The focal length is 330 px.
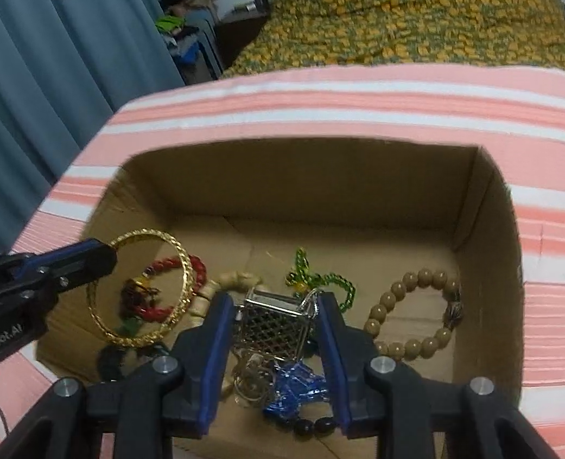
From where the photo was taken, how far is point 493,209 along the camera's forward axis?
176mm

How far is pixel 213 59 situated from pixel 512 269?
2.333m

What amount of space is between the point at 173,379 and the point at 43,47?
1663 millimetres

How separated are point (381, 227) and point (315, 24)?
1.565 meters

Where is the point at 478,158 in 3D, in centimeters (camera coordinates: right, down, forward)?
(12.8, -4.5, 18.7)

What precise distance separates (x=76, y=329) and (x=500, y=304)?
11.79 inches

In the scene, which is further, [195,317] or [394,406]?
[195,317]

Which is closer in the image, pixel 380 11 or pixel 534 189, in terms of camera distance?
pixel 534 189

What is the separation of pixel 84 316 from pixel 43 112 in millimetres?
1377

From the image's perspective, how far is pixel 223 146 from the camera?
0.243 metres

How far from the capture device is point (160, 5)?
182.2 centimetres

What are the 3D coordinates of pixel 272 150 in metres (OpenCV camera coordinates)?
(-0.007, -0.057, 0.235)

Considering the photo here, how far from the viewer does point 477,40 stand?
1.057m

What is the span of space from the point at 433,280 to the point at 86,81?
1.710 meters

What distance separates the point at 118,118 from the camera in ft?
1.899

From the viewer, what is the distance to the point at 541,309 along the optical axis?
0.633 ft

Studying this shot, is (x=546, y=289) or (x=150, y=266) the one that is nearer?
(x=546, y=289)

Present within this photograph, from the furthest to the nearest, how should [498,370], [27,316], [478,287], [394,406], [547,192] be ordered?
[547,192] > [478,287] > [498,370] > [27,316] > [394,406]

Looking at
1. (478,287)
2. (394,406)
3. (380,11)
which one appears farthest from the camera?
(380,11)

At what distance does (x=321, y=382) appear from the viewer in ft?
0.680

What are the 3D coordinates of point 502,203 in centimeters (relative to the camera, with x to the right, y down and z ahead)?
(12.6, -1.3, 16.0)

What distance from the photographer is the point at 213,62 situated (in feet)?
6.822

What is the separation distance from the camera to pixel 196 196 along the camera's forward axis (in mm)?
303
